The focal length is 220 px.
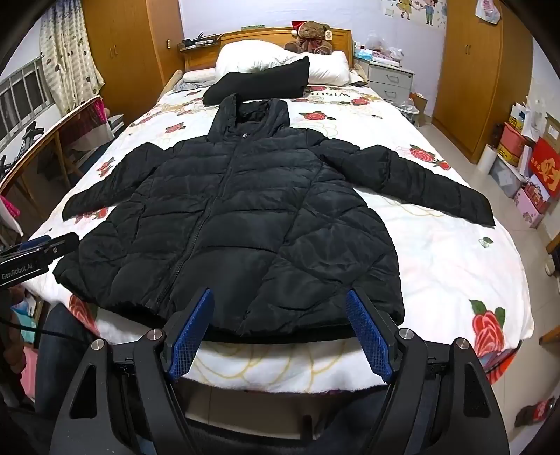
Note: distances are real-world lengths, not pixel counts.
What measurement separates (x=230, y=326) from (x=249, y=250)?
0.312ft

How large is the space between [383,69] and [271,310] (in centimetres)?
172.9

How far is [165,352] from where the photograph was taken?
0.208 feet

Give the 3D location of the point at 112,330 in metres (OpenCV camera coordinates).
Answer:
(-0.228, 0.131, 0.209)

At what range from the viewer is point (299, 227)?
272 mm

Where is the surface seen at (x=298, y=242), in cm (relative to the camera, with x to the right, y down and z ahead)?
(2.3, 0.9, 25.1)

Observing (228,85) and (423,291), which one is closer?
(423,291)

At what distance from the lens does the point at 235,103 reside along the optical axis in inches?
23.70

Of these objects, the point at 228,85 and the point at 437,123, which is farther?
the point at 437,123

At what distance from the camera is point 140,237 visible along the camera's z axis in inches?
11.35

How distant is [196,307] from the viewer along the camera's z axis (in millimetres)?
93

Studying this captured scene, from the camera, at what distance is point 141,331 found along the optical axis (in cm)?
20.3

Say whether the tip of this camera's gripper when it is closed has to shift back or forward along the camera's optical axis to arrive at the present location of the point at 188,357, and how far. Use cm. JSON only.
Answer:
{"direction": "back", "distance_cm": 5.6}

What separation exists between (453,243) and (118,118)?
6.654 feet

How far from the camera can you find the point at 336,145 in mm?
461

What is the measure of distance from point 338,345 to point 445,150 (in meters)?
1.94

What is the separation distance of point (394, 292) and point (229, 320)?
154 mm

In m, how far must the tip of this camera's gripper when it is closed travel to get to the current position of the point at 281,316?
0.05

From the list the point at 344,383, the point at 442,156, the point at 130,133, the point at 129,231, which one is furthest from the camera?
the point at 442,156

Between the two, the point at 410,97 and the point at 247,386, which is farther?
the point at 410,97

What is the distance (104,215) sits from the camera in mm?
430

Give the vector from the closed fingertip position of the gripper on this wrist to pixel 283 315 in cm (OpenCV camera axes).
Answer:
(0.3, 3.0, 3.9)

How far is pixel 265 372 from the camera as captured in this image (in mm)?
181

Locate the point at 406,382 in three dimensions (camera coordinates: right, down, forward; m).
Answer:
(0.040, 0.046, 0.047)

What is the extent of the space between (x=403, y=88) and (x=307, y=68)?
91.6cm

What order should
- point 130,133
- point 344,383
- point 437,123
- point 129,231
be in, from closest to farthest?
point 344,383, point 129,231, point 130,133, point 437,123

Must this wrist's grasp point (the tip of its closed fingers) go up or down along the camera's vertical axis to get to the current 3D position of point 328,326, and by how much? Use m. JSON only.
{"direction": "down", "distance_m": 0.038}
